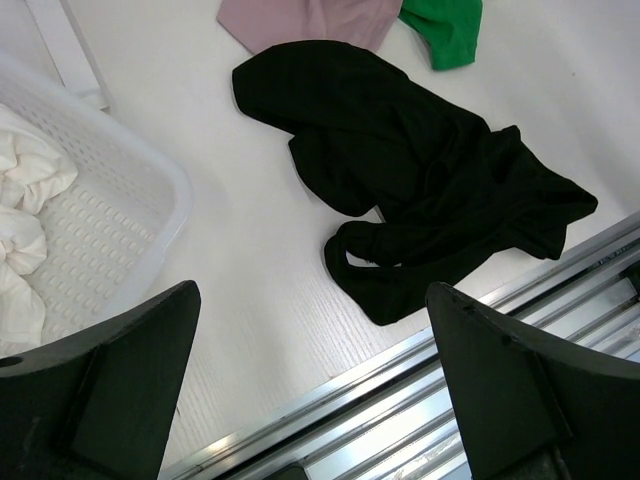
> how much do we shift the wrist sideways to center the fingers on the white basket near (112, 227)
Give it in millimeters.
left: 198 mm
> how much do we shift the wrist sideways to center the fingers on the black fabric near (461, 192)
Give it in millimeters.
right: 135 mm
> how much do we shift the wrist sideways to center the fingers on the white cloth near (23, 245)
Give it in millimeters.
left: 258 mm
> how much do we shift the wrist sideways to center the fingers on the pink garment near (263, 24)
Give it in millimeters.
left: 67 mm
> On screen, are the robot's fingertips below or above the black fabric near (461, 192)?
below
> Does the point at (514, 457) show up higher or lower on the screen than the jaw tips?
lower
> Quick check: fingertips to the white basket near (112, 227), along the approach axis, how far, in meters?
0.167 m
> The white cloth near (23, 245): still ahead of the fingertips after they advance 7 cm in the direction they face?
yes
